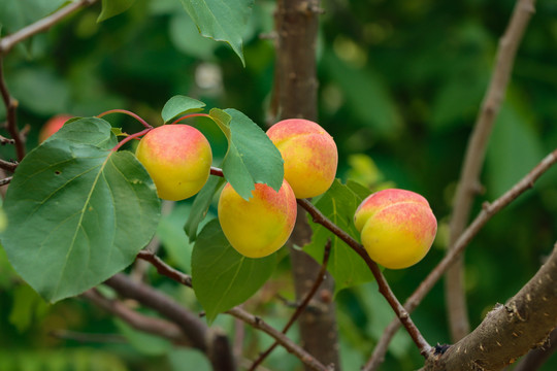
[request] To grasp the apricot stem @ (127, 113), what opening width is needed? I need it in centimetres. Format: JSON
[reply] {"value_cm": 0.2}
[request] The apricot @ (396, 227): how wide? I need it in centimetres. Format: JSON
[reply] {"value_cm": 4.5}
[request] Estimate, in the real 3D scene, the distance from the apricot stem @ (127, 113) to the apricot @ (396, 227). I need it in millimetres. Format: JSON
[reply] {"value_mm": 165}
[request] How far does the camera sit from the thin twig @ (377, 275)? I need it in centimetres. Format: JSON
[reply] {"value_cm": 53.2}
